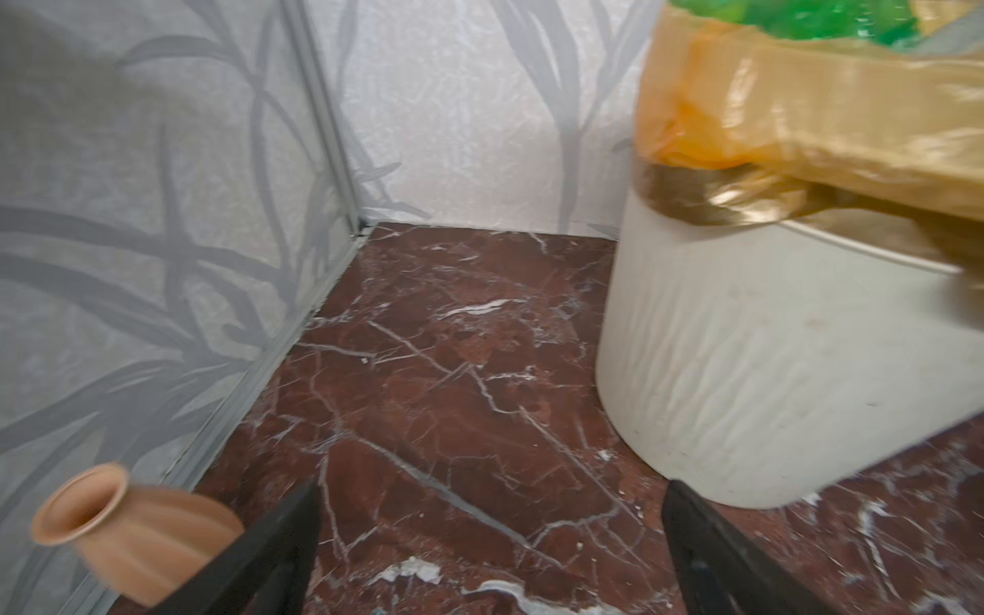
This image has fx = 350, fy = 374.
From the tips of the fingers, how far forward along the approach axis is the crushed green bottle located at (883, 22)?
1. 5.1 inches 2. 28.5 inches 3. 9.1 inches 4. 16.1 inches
3

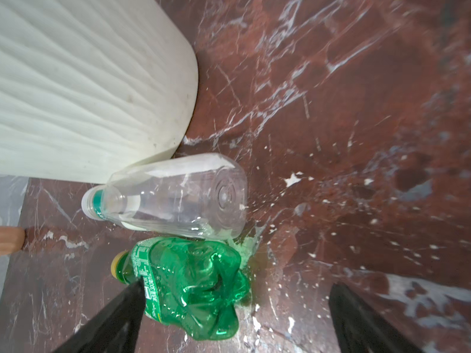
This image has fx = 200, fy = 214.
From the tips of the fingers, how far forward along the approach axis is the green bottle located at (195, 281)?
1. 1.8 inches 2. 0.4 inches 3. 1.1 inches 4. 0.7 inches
3

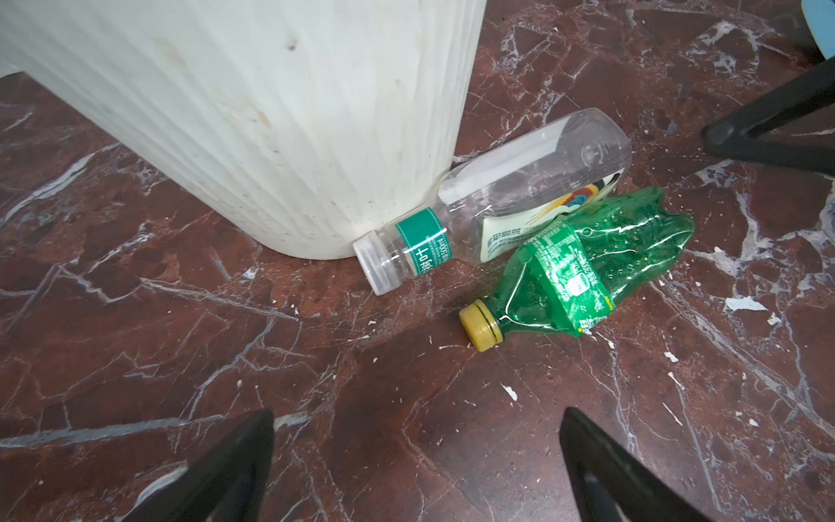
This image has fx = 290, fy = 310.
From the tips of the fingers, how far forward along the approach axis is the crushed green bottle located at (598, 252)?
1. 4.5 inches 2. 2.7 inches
1

